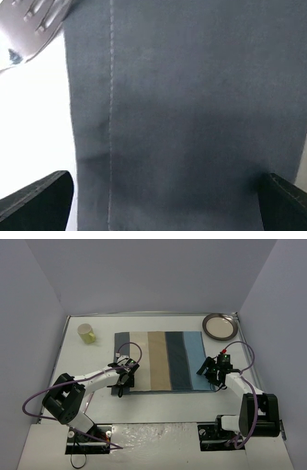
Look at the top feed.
How far ahead of your fingertips is the fork at column 5, row 46, counting only the way the gripper faces?
1: 2 inches
2: 7 inches
3: 4 inches
Answer: 1
Distance the end effector must still advance to draw even with the placemat at column 200, row 51?
Answer: 1 inch
Relative to the gripper, how far over to the left or right is the fork at column 5, row 46?
1: left: 3 inches
2: right: 3 inches
Answer: 1
gripper has to go left to reach the placemat at column 200, row 51?
1: No
2: Yes
Answer: 1
